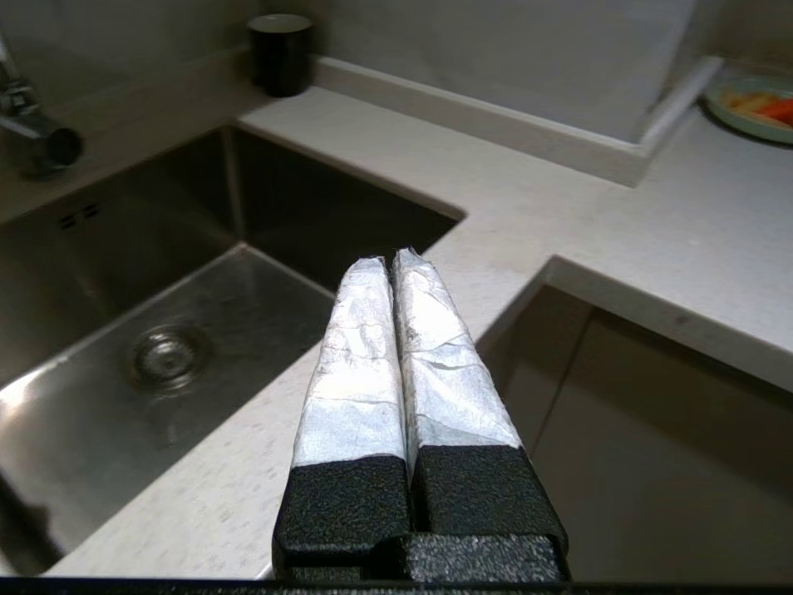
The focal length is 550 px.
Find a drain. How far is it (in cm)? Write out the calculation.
Position in the image: (170, 346)
Edge pixels: (131, 359), (205, 359)
Apparent span = 205 - 131 = 74 px
Actual span ≈ 9.9 cm
Distance = focal length · actual span / apparent span = 550 · 9.9 / 74 = 73.6 cm
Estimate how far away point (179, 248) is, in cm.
81.0
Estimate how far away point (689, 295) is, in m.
0.495
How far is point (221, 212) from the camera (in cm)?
84.6
